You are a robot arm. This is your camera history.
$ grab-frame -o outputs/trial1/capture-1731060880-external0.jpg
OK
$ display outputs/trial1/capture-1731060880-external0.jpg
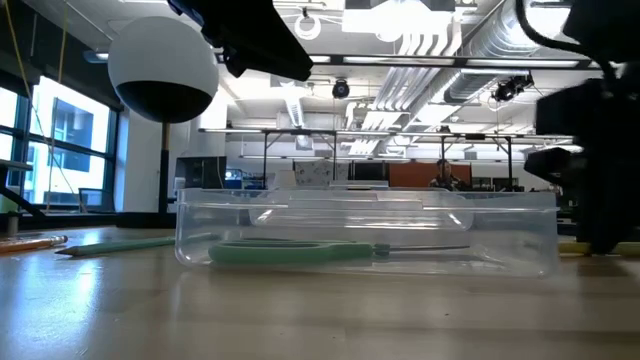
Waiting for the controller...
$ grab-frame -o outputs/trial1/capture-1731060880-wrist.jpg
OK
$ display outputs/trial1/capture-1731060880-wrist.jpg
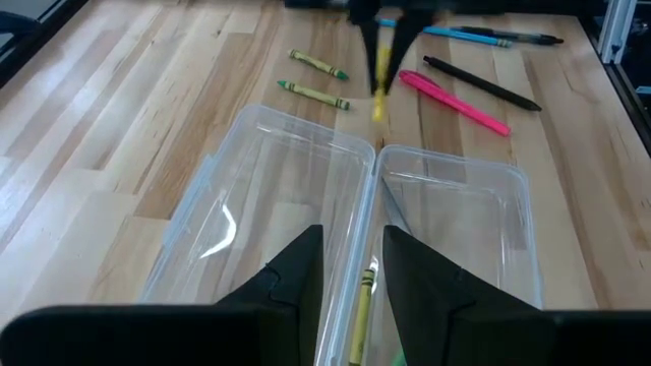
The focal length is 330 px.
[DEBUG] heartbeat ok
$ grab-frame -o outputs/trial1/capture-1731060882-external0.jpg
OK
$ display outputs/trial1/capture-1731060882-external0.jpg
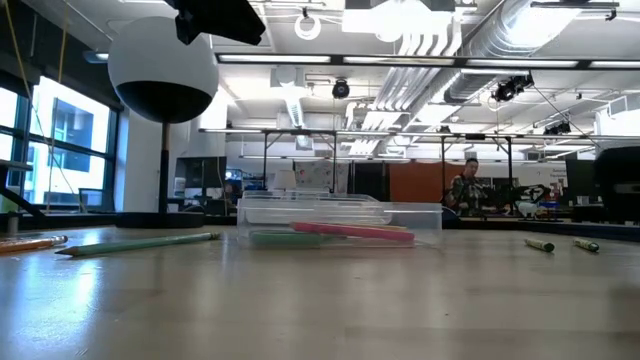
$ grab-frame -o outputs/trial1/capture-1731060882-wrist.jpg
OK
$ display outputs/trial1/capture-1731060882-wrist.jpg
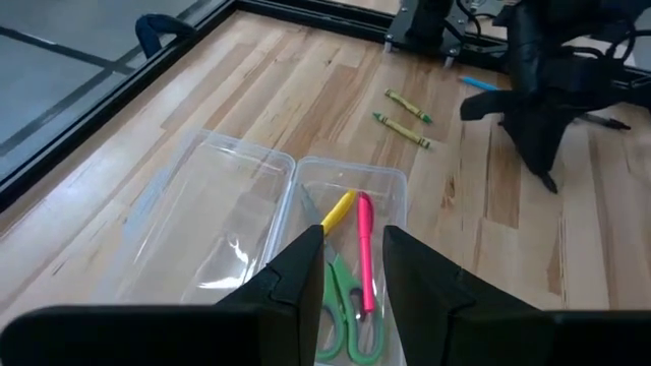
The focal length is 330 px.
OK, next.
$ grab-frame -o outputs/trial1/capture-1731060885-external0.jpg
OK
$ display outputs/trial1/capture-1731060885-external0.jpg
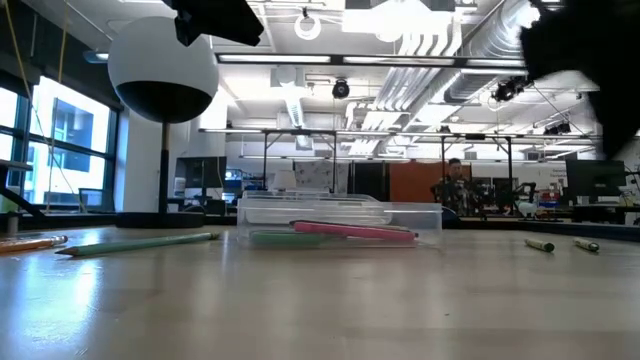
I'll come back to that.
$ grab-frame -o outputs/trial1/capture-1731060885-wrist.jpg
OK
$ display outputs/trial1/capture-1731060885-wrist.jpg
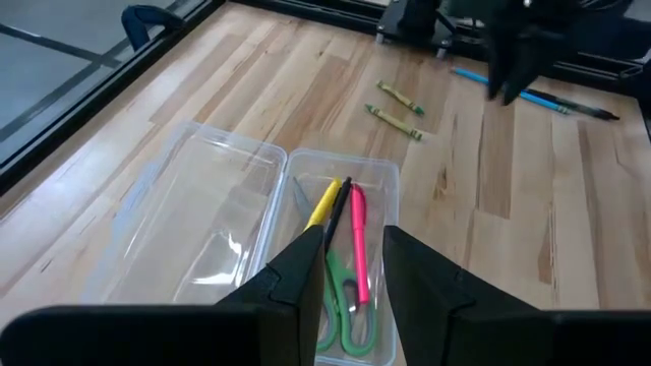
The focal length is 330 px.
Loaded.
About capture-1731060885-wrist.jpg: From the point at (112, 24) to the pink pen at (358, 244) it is 276.3 cm.
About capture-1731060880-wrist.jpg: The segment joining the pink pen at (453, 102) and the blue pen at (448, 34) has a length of 15.0 cm.
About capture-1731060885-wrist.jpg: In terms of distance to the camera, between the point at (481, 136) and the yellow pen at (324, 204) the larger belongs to the point at (481, 136).
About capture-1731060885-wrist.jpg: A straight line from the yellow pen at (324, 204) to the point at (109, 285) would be 23.9 cm long.
